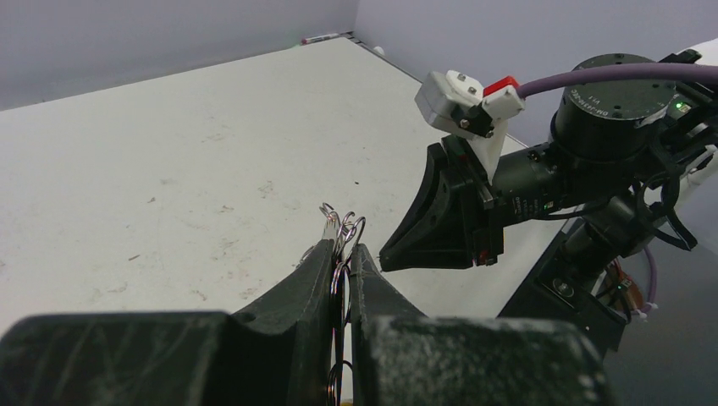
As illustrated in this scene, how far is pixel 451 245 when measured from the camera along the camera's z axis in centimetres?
30.9

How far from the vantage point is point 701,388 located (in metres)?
0.46

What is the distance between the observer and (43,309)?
1.198 feet

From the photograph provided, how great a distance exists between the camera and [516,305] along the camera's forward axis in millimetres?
490

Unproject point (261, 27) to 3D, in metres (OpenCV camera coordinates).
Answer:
(-0.218, -0.411, 0.831)

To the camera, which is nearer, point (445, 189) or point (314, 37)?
point (445, 189)

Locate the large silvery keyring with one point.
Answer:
[339, 283]

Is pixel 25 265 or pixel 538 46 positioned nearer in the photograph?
pixel 25 265

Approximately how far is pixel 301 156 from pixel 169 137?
20.8 cm

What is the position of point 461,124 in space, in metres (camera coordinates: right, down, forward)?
(0.067, -0.052, 0.232)

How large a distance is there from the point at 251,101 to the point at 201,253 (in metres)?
0.35

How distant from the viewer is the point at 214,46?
77.8 centimetres

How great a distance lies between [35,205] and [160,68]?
1.279 ft

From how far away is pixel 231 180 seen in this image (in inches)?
21.25

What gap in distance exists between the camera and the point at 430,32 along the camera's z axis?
89.4 centimetres

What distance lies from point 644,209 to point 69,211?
701 mm

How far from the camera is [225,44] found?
0.79 meters

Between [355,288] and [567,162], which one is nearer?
[355,288]
